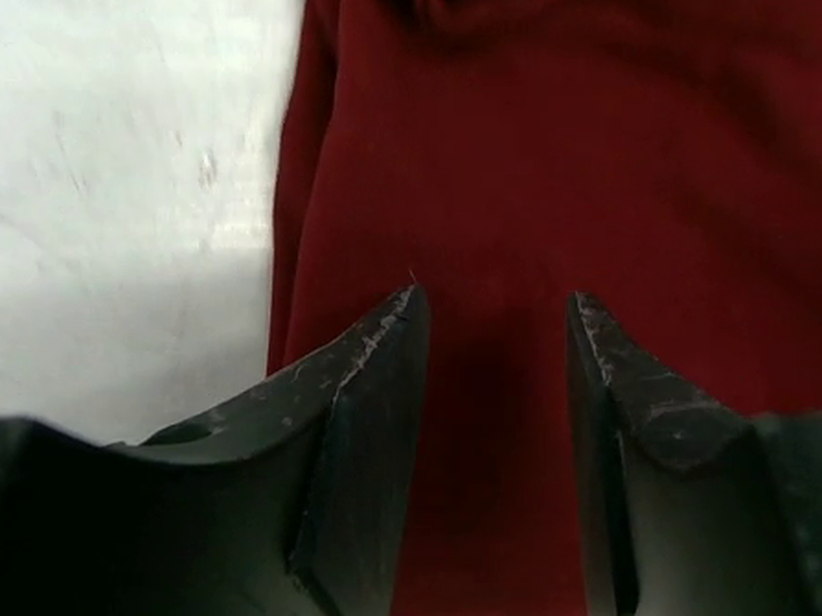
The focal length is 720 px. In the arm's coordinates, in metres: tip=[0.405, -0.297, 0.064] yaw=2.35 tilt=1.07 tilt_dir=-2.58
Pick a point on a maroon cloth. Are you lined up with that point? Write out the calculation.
Maroon cloth: pixel (650, 45)
Going straight down, the gripper lands at: (447, 310)
Error right in the picture ≈ 0.058 m
Error up in the picture ≈ 0.077 m
Picture right, in the arm's axes = (cos(yaw), sin(yaw)) = (cos(2.35), sin(2.35)) = (-0.703, 0.711)
Picture up, in the arm's axes = (-sin(yaw), cos(yaw)) = (-0.711, -0.703)
Move = error right × picture right + error up × picture up = 0.058 × (-0.703, 0.711) + 0.077 × (-0.711, -0.703) = (-0.096, -0.013) m
Goal = tip + move = (0.405, -0.297) + (-0.096, -0.013) = (0.309, -0.310) m
Length of the move = √((-0.096)² + (-0.013)²) = 0.097 m
Lined up (within 0.02 m)? 0.097 ≥ 0.02, so no
